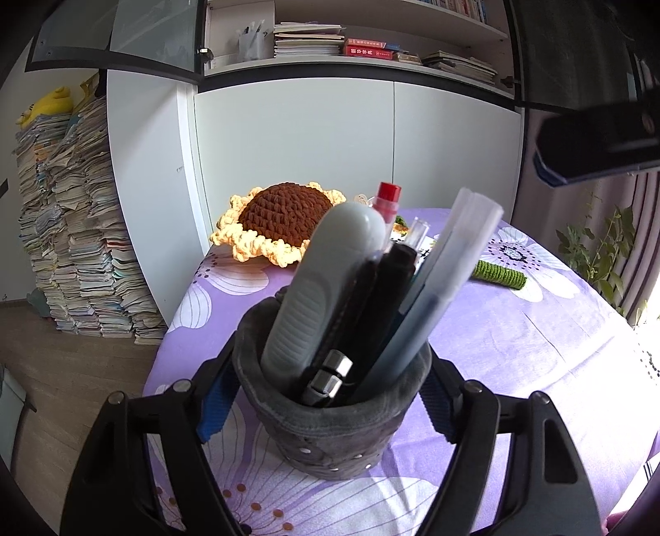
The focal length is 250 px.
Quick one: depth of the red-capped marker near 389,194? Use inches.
3.2

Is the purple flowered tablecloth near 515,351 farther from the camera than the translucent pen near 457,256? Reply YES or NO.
YES

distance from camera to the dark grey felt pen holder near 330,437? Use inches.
2.4

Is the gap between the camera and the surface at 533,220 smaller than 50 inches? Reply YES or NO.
YES

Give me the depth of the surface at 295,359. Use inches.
2.9

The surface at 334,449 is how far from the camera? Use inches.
2.7

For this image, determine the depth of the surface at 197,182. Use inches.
22.3

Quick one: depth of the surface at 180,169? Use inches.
19.3

